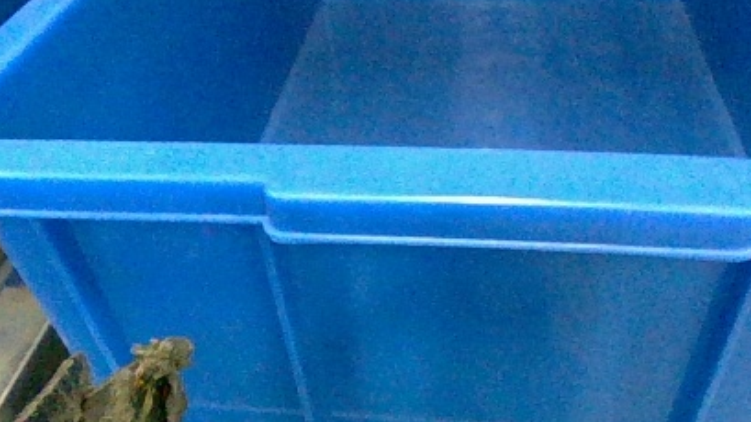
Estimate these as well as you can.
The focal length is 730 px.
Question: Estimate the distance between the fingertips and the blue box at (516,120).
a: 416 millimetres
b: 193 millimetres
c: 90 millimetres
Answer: a: 416 millimetres

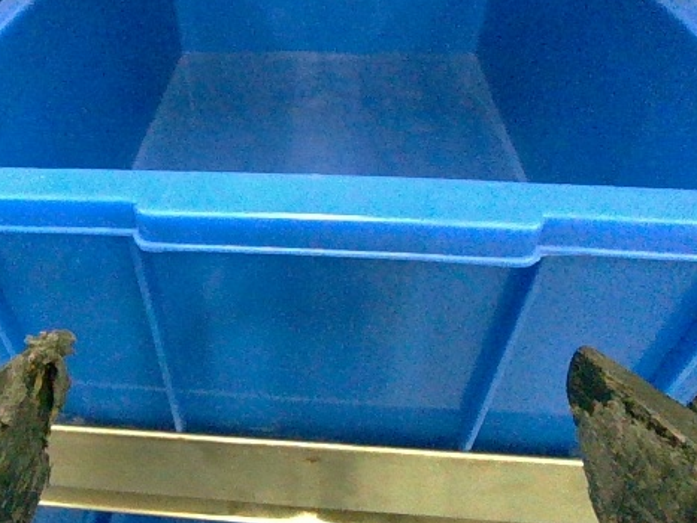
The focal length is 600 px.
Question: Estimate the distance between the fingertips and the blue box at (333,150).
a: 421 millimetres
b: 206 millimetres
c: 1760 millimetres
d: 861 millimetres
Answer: a: 421 millimetres

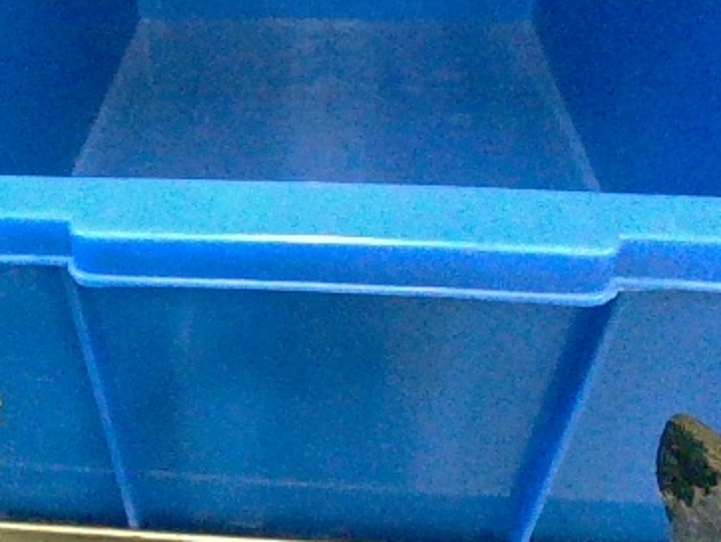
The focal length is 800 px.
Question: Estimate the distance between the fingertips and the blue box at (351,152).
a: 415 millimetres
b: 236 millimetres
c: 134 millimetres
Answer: a: 415 millimetres

